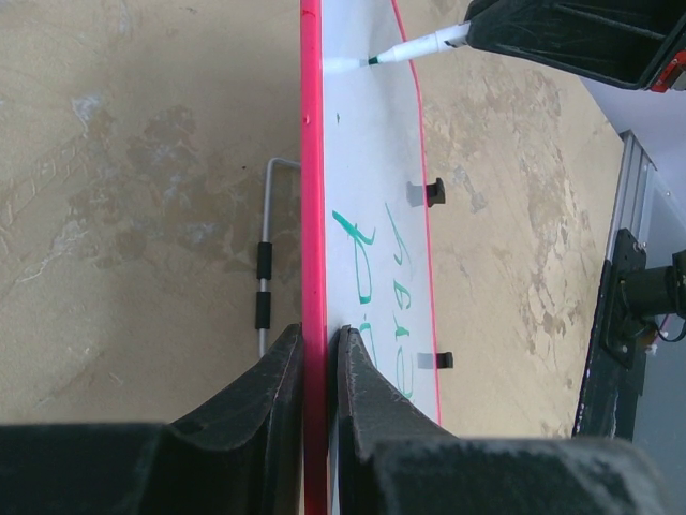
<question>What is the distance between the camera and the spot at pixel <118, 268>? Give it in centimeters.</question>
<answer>27.6 cm</answer>
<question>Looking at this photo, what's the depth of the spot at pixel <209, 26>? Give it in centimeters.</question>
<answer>34.4 cm</answer>
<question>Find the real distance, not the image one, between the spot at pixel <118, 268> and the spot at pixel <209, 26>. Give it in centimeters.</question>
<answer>19.4 cm</answer>
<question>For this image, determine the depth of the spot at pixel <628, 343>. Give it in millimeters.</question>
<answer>612 mm</answer>
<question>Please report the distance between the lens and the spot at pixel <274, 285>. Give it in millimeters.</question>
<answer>332 mm</answer>
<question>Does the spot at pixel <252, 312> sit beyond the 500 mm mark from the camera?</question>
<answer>no</answer>
